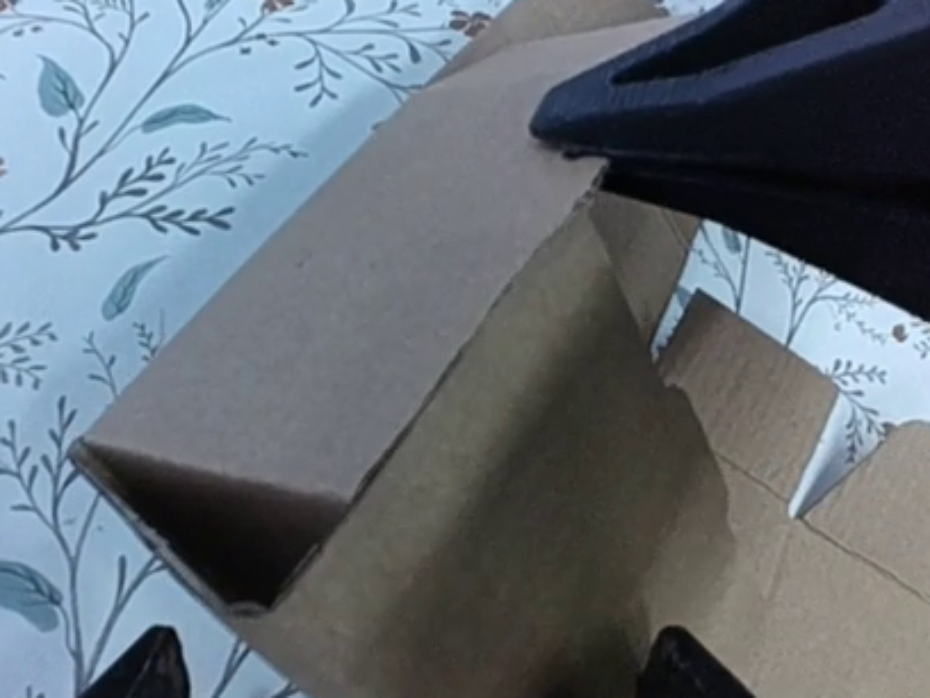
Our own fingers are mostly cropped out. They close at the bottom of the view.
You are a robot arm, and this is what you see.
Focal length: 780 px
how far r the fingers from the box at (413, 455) It's 35 millimeters.
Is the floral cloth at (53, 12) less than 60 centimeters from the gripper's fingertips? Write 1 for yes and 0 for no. 1
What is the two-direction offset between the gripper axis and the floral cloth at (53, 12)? You'd move 134 millimeters to the left and 67 millimeters up.
